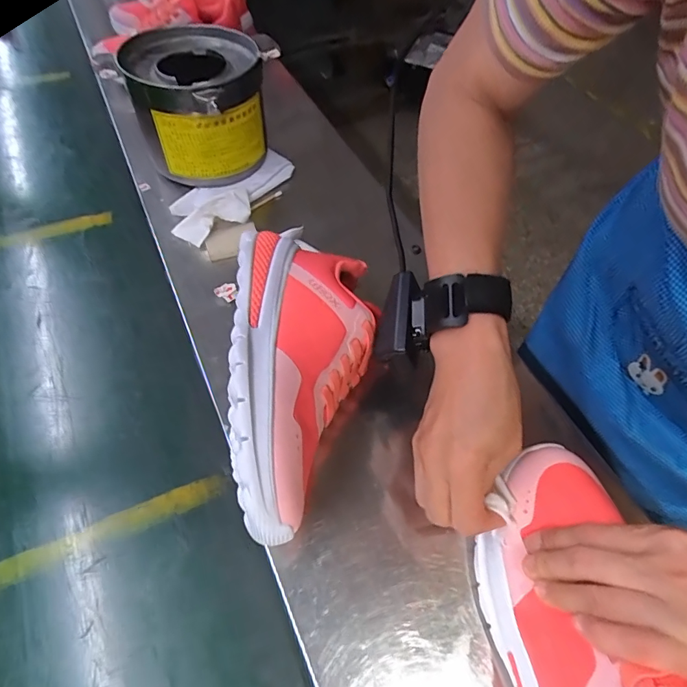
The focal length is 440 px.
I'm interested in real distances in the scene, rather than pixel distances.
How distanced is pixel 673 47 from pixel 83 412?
46.1 centimetres

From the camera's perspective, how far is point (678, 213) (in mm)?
242

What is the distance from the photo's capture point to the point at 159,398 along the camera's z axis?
0.39 meters

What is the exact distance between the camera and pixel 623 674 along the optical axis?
202 mm

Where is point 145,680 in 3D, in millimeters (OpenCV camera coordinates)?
(-126, 215, 282)

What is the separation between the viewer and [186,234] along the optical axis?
458 millimetres

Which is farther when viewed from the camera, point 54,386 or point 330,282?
point 54,386

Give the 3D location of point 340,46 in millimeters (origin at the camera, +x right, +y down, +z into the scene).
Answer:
(-10, -1042, 1558)

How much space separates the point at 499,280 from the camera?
281mm

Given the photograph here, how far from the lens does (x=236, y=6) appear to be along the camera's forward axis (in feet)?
2.08

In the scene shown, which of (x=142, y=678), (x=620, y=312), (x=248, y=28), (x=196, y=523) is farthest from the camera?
(x=248, y=28)

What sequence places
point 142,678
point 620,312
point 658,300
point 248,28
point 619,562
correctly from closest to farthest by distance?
1. point 619,562
2. point 142,678
3. point 658,300
4. point 620,312
5. point 248,28

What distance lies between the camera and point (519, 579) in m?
0.28

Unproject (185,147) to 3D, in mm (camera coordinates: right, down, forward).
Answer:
(-163, -202, 458)

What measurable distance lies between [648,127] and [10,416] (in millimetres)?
2029

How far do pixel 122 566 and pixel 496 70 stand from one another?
41.9cm

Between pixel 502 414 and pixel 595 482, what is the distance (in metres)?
0.09

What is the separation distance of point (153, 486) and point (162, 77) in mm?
378

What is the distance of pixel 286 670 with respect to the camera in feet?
0.96

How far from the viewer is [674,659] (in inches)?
7.69

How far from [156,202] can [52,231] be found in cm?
12.1

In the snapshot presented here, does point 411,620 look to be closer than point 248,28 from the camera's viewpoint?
Yes

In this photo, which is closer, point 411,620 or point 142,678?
point 142,678
